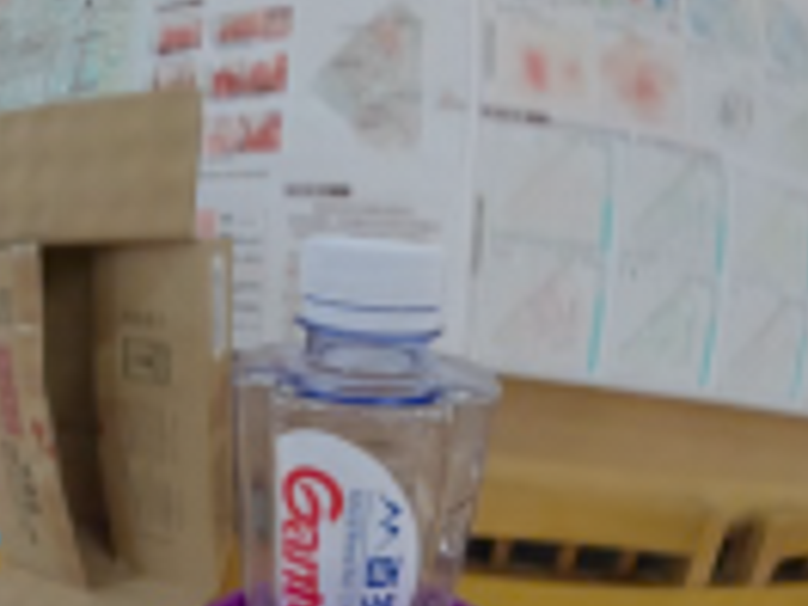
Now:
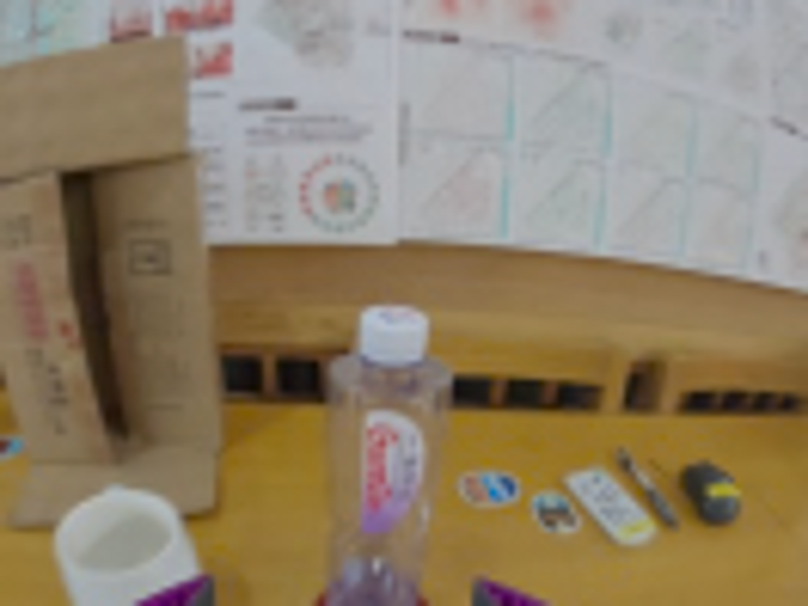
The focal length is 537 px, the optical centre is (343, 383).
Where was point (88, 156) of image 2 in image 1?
[80, 227]
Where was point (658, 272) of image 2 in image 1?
[767, 418]
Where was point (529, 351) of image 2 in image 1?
[610, 514]
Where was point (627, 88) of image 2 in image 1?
[742, 187]
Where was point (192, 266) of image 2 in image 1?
[192, 378]
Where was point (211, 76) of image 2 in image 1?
[255, 151]
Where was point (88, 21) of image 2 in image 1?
[131, 77]
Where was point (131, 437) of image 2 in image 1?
[118, 561]
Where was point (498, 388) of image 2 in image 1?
[567, 555]
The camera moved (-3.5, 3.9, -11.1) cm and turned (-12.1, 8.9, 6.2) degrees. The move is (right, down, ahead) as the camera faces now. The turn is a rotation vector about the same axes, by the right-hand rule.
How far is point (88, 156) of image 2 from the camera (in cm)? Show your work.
Match in image 1: (80, 227)
Lens distortion: too large to triangulate
Depth by eye ≈ 38.6 cm
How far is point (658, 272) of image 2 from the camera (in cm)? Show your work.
Match in image 1: (767, 418)
Lens distortion: too large to triangulate
Depth by eye ≈ 60.4 cm
